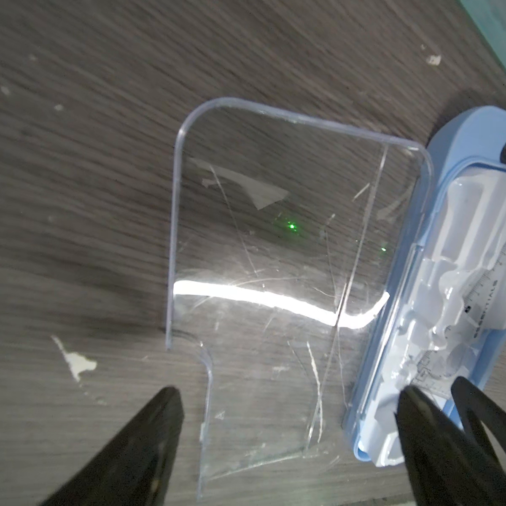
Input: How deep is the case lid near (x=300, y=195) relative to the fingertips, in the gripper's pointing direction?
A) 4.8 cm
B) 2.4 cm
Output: A
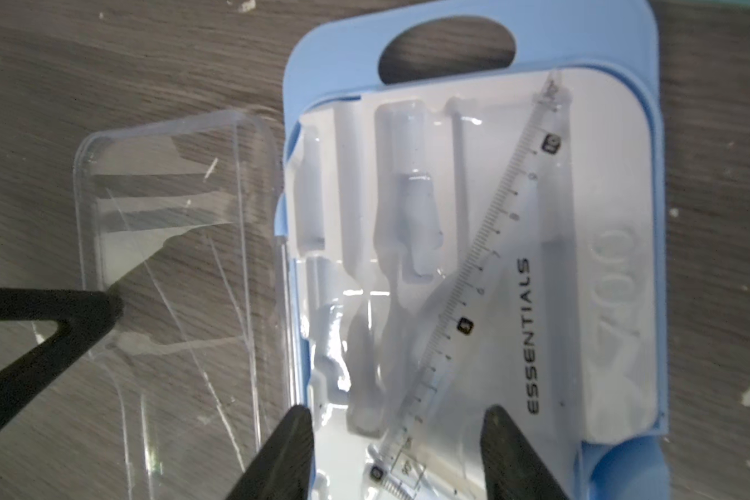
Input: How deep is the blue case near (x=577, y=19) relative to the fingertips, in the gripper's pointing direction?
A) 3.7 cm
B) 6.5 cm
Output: A
